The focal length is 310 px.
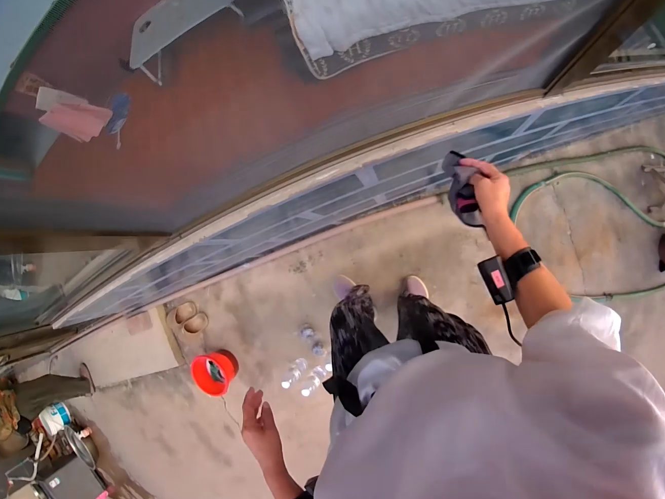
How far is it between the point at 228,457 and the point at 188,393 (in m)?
0.50

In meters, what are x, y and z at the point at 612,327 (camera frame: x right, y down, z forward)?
(0.324, 0.096, 0.247)

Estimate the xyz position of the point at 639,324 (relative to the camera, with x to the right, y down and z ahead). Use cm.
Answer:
(151.8, 39.8, 96.1)

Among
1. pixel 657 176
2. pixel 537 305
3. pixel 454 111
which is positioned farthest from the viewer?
pixel 657 176

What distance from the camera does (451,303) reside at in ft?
4.21

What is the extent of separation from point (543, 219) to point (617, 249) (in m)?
0.48

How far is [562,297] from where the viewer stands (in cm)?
35.1

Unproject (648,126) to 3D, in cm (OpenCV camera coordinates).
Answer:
(170.8, -70.7, 94.0)

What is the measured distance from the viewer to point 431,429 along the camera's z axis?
233 mm

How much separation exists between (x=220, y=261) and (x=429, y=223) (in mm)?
925

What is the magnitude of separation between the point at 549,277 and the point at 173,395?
77.01 inches

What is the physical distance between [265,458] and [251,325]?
108.8 cm

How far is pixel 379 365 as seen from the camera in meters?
0.44

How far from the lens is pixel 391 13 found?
79.9cm

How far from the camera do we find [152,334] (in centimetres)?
154.3

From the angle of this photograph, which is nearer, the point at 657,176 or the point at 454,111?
the point at 454,111

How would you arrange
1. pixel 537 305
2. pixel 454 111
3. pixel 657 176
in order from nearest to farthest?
pixel 537 305 → pixel 454 111 → pixel 657 176

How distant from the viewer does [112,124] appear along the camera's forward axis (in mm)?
1423

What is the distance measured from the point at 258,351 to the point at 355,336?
0.89 metres

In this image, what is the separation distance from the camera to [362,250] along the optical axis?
1.33 meters

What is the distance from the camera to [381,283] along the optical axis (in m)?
1.32
